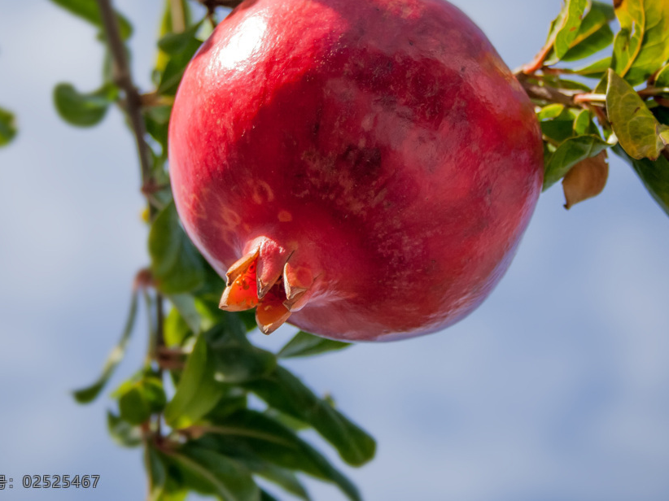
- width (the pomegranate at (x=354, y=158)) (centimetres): 7.8
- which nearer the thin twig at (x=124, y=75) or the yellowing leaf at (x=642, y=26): yellowing leaf
